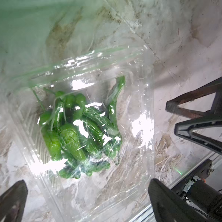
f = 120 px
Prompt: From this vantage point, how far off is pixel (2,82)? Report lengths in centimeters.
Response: Roughly 10.9 cm.

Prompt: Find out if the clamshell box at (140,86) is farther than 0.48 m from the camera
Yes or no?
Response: no

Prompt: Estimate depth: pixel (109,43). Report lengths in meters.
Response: Approximately 0.163 m.

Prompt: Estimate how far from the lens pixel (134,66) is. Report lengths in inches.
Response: I'd say 7.7 in.

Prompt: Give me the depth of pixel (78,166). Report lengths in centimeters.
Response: Maybe 15.6 cm.

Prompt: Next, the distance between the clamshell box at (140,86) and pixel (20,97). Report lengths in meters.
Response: It's about 0.170 m.

